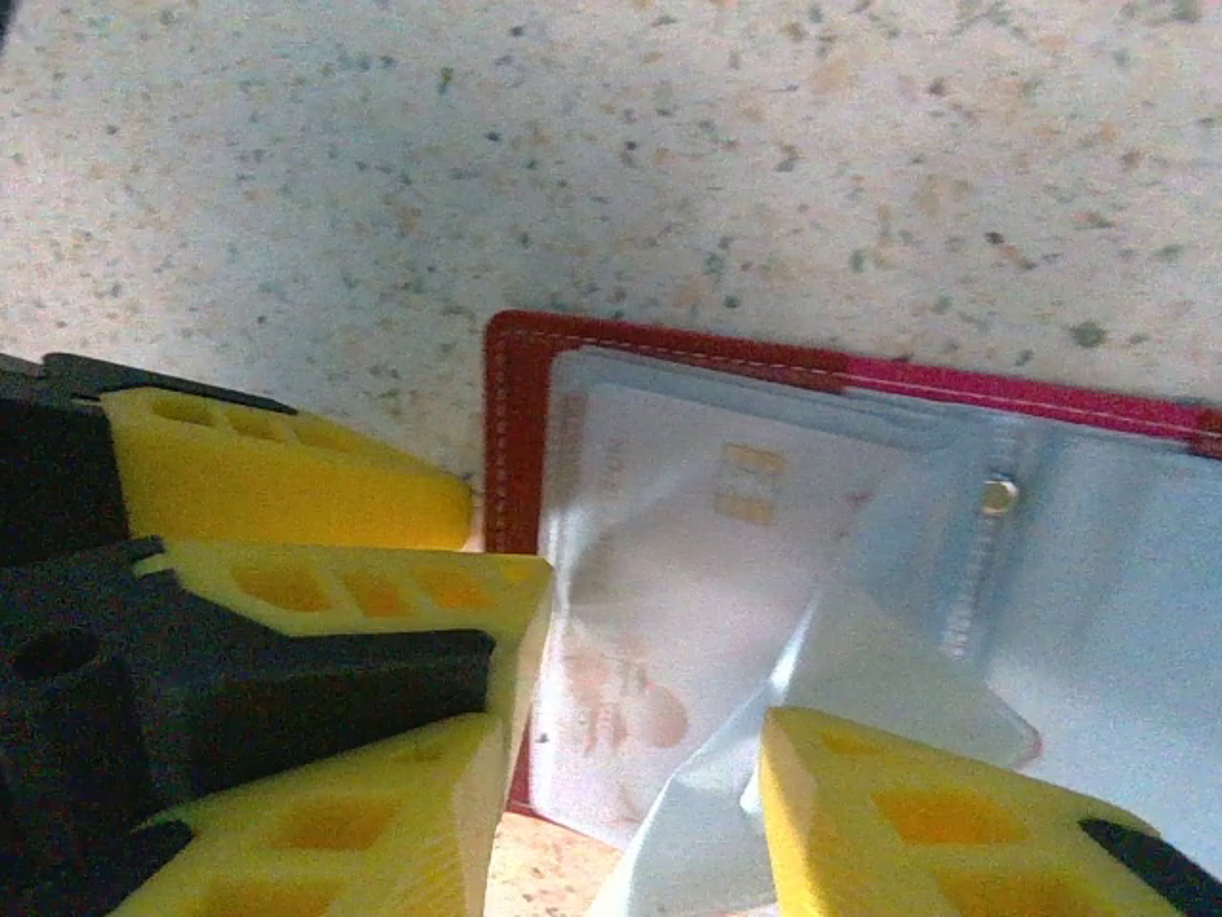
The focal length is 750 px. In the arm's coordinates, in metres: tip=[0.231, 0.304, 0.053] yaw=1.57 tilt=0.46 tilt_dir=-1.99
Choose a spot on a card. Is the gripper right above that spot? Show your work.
Card: at (650, 553)
Where the gripper would land: (704, 631)
Offset right in the image ~ -0.009 m
Offset up in the image ~ 0.013 m
Image right, in the arm's axes = (cos(yaw), sin(yaw)) = (cos(1.57), sin(1.57)) = (0.001, 1.000)
Image up, in the arm's axes = (-sin(yaw), cos(yaw)) = (-1.000, 0.001)
Move = offset right * image right + offset up * image up = -0.009 * (0.001, 1.000) + 0.013 * (-1.000, 0.001) = (-0.013, -0.009) m
Target = tip + move = (0.231, 0.304) + (-0.013, -0.009) = (0.218, 0.295) m
Length of the move = sqrt((-0.013)**2 + (-0.009)**2) = 0.016 m
Lined up (within 0.02 m)? 0.016 < 0.02, so yes
